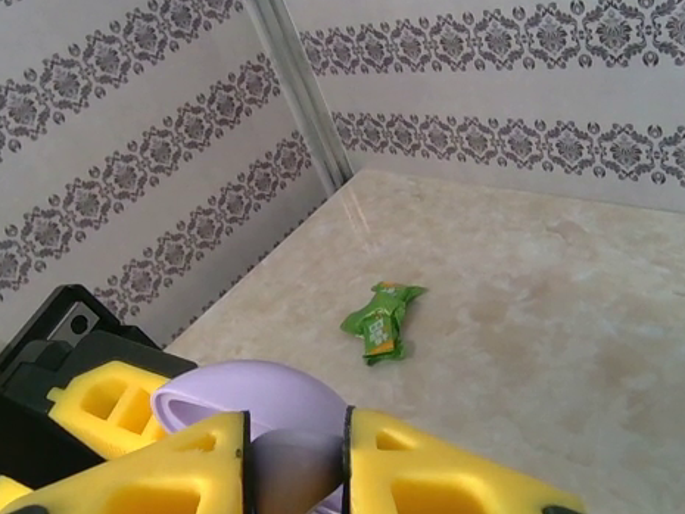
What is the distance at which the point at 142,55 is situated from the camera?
0.702 meters

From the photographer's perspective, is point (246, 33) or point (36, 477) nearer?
point (36, 477)

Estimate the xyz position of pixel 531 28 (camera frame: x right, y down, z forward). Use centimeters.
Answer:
(19.3, -23.5, 59.8)

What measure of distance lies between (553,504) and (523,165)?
0.702m

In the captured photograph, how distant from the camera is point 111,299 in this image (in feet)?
2.451

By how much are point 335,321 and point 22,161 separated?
1.332 feet

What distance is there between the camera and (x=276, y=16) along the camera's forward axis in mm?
807

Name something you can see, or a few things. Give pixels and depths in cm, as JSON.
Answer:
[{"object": "crinkly green wrapper", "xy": [383, 317], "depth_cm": 62.6}]

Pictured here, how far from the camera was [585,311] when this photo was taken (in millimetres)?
576

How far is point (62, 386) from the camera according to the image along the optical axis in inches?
5.67

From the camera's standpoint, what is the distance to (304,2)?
0.778 metres

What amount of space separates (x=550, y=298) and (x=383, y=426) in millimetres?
556

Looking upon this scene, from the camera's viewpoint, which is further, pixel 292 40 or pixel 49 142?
pixel 292 40

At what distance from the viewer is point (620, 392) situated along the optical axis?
501 millimetres

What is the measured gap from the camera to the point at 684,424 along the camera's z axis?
0.463 metres

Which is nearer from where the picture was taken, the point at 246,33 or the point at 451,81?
the point at 451,81

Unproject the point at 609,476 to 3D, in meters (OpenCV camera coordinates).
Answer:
(0.197, 0.162, 0.453)

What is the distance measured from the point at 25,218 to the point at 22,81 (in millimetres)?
157
